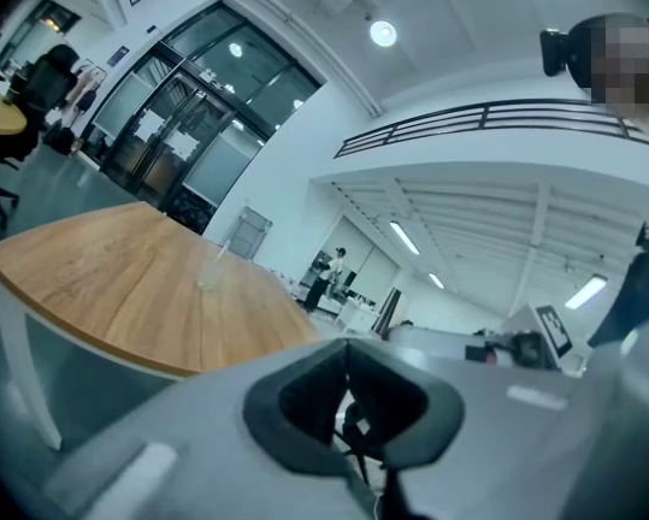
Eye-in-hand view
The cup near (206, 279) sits 1.7 feet from the camera.
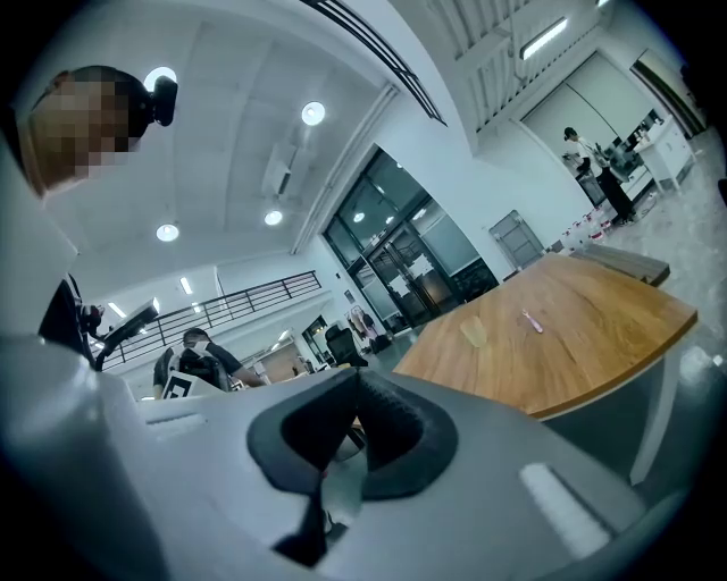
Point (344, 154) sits 11.6 feet from the camera.
